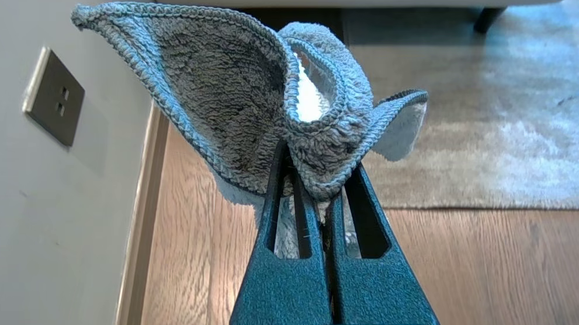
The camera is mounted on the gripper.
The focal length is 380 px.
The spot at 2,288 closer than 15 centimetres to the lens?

Nope.

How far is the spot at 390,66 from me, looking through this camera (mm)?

Roughly 889 millimetres.

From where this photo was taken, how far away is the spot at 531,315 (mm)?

Around 685 millimetres.

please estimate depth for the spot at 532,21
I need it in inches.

Somewhere near 37.5 inches.

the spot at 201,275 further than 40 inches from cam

Nope.

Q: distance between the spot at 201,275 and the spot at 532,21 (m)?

I'd say 0.980 metres.

